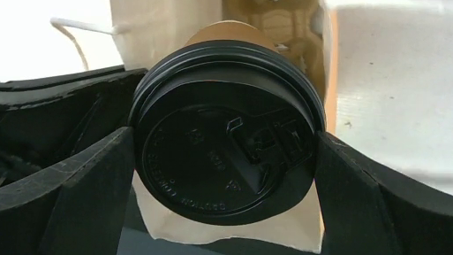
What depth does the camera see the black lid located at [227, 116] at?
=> About 132 mm
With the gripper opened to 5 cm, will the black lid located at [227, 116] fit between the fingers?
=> No
